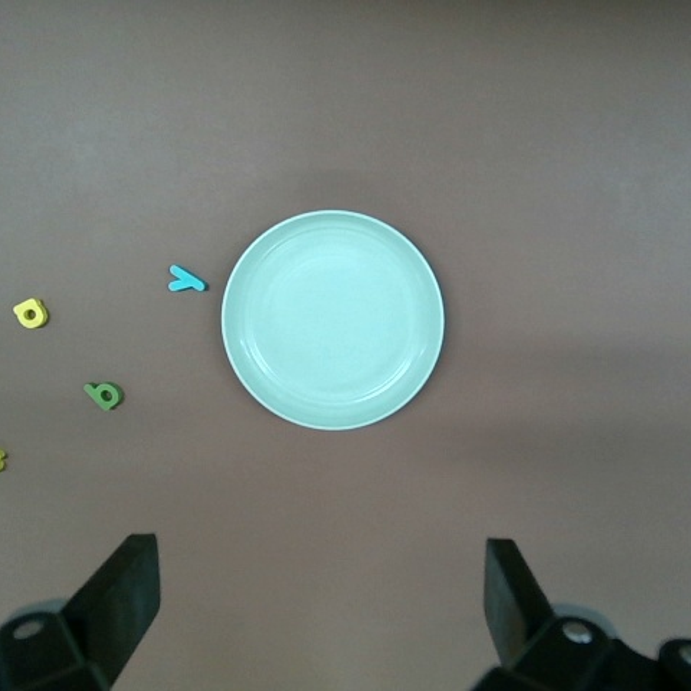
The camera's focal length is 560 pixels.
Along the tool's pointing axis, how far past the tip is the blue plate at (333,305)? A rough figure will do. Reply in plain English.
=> Depth-wise, along the approach, the blue plate at (333,305) lies in front of the fingers by 36cm.
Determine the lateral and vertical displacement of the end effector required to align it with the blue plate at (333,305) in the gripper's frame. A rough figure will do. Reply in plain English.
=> The alignment correction needed for the blue plate at (333,305) in the gripper frame is 1cm to the left and 6cm up.
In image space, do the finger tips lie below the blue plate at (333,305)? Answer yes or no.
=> Yes.
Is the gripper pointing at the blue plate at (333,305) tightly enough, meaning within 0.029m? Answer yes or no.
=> no
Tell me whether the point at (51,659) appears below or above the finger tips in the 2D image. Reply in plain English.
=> The point at (51,659) appears below the finger tips in the 2D image.
